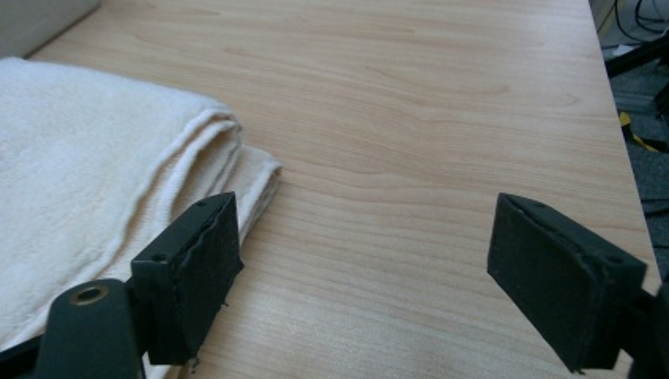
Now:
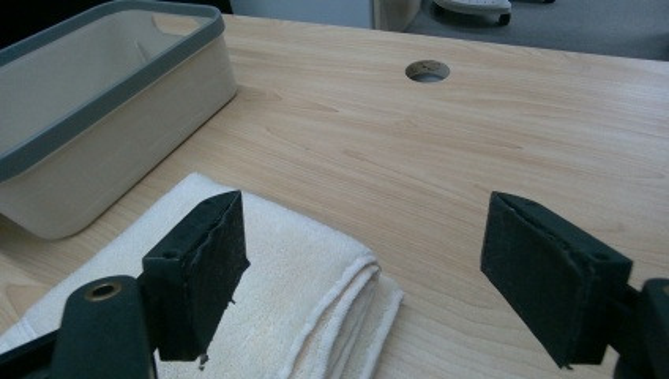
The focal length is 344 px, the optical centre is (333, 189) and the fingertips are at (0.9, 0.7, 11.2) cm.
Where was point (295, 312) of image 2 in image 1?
[129, 178]
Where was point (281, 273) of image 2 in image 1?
[115, 141]
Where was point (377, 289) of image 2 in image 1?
[242, 155]
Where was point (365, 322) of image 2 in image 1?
[225, 188]
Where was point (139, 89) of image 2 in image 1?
out of view
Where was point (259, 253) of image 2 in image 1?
[87, 124]
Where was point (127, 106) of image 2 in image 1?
out of view
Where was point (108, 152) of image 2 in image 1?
out of view
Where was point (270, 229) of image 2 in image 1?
[101, 95]
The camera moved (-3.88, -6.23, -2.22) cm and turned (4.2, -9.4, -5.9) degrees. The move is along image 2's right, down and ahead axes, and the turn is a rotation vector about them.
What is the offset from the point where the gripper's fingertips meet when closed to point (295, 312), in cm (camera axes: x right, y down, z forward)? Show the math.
Same point in image 1: (129, 178)
Lens distortion: small
With the camera's turn undone = (129, 178) rotated by (-4.2, 9.4, 5.9) degrees = (200, 187)
Disparity in y = 187 − 312 = -125 px
Pixels from centre = 187 − 189 = -2 px
Depth = (focal length × move down − pixels from centre × move ahead) ÷ disparity = (344 × (-6.23) − (-2) × (-2.22)) ÷ (-125) = (-2143.12 − 4.44) ÷ (-125) = -2147.56 ÷ (-125) = 17.2 cm
Right of the camera = (x − centre x) × depth ÷ focal length = (295 − 333) × 17.2 ÷ 344 = -1.9 cm
Down from the camera = (y − centre y) × depth ÷ focal length = (312 − 189) × 17.2 ÷ 344 = 6.1 cm
From the fingertips = (right, down, depth) − fingertips = (-1.9, 6.1, 17.2) − (0.9, 0.7, 11.2) = (-2.8, 5.4, 6.0) cm
Between the fingers? no
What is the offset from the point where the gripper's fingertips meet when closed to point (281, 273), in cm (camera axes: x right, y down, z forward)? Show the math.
Same point in image 1: (115, 141)
Lens distortion: small
With the camera's turn undone = (115, 141) rotated by (-4.2, 9.4, 5.9) degrees = (193, 152)
Disparity in y = 152 − 273 = -121 px
Pixels from centre = 152 − 189 = -37 px
Depth = (focal length × move down − pixels from centre × move ahead) ÷ disparity = (344 × (-6.23) − (-37) × (-2.22)) ÷ (-121) = (-2143.12 − 82.14) ÷ (-121) = -2225.26 ÷ (-121) = 18.4 cm
Right of the camera = (x − centre x) × depth ÷ focal length = (281 − 333) × 18.4 ÷ 344 = -2.8 cm
Down from the camera = (y − centre y) × depth ÷ focal length = (273 − 189) × 18.4 ÷ 344 = 4.5 cm
From the fingertips = (right, down, depth) − fingertips = (-2.8, 4.5, 18.4) − (0.9, 0.7, 11.2) = (-3.7, 3.8, 7.2) cm
Between the fingers? no
